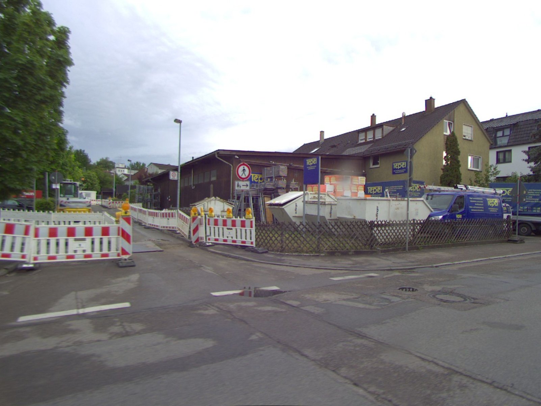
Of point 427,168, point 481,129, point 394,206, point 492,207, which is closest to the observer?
point 394,206

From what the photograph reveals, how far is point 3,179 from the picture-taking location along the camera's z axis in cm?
888

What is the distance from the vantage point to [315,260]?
32.2 feet

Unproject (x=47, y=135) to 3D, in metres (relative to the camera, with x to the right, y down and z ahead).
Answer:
(-6.38, -1.86, 9.60)

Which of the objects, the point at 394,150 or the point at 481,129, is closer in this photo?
the point at 394,150

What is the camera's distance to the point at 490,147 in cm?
3756

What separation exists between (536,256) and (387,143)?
19430 millimetres

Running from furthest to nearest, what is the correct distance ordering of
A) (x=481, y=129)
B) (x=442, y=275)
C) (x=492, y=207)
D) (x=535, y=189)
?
(x=481, y=129) → (x=535, y=189) → (x=492, y=207) → (x=442, y=275)

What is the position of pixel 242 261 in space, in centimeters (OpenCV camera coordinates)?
(-81, 162, 965)

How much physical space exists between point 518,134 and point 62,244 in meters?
42.1

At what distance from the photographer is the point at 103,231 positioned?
9.10m

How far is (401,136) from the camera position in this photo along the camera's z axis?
2859cm

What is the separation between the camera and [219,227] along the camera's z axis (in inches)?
482

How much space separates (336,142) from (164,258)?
3237cm

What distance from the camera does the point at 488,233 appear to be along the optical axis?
51.3 ft

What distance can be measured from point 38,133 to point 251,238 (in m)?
7.00

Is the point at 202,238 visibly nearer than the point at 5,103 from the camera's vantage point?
No

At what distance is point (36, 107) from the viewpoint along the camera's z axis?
32.7 feet

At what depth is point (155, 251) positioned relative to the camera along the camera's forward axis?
1109 cm

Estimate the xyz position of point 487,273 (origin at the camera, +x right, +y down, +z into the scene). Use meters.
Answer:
(5.08, 1.59, 7.73)

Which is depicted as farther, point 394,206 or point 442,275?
point 394,206

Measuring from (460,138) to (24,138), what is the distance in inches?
1278

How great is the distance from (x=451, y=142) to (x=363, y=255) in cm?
2062
